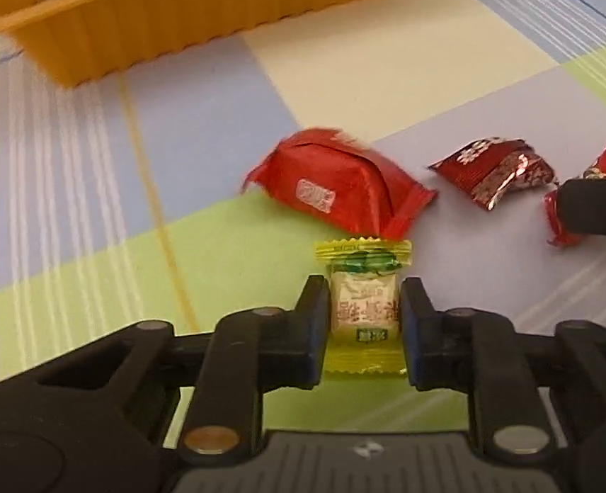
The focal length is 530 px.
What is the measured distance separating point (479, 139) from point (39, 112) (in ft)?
0.734

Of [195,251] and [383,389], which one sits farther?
[195,251]

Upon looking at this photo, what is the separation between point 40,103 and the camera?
0.256 metres

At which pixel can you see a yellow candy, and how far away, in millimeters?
(364, 302), 146 millimeters

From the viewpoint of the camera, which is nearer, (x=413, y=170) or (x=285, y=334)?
(x=285, y=334)

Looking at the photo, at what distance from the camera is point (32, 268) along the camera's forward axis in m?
0.196

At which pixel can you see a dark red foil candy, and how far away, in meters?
[494, 168], 0.192 meters

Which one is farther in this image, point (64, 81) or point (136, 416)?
point (64, 81)

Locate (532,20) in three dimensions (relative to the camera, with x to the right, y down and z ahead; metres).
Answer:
(0.138, -0.135, 0.278)

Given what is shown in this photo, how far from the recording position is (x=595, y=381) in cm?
7.1

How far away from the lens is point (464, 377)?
9.7cm

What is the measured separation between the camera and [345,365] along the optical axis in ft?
0.488

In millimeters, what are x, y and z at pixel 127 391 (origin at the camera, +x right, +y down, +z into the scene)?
(-28, 23, 77)

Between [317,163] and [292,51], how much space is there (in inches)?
4.46

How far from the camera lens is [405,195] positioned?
0.182 metres

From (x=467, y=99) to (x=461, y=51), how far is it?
0.041m

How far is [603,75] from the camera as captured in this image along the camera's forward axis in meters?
0.246

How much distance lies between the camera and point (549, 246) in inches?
7.38

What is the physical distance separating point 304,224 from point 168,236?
0.053m

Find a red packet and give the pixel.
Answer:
(342, 188)
